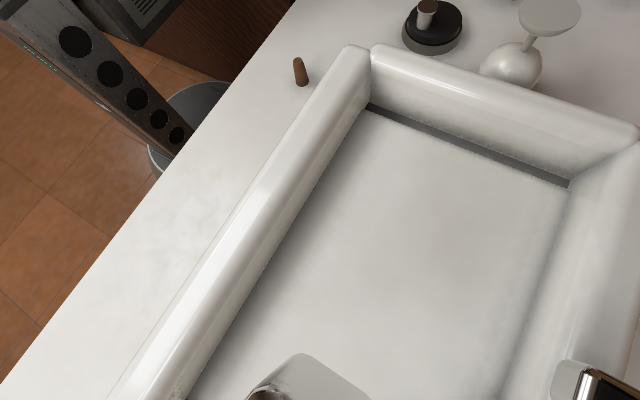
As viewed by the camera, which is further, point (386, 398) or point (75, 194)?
point (75, 194)

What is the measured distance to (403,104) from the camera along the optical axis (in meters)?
0.454

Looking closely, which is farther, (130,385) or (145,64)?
(145,64)

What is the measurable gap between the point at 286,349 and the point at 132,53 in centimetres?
204.8

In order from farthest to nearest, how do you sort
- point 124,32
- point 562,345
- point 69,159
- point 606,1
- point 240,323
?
point 69,159
point 124,32
point 606,1
point 240,323
point 562,345

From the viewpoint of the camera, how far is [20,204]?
145.1 cm

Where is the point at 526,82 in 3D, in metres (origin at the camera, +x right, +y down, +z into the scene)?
(0.302, -0.172, 0.417)

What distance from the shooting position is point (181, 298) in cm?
32.8

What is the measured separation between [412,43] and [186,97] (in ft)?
3.389

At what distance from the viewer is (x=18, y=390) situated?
41.6 cm

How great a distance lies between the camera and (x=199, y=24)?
119.0cm

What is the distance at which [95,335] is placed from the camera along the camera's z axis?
0.430m

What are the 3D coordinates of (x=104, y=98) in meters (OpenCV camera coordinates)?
(-0.528, -0.249, 0.699)

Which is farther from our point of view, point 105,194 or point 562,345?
point 105,194

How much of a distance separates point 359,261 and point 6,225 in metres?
1.915

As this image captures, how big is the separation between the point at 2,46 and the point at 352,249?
2834mm

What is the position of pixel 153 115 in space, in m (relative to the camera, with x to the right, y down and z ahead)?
(-0.487, -0.247, 0.833)

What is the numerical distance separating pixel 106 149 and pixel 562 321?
6.151 ft

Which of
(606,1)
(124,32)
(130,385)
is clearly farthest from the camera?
(124,32)

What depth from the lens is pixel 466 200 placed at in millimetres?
402

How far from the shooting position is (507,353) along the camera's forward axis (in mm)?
337

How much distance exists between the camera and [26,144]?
1.580 metres

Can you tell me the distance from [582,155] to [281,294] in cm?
43.1
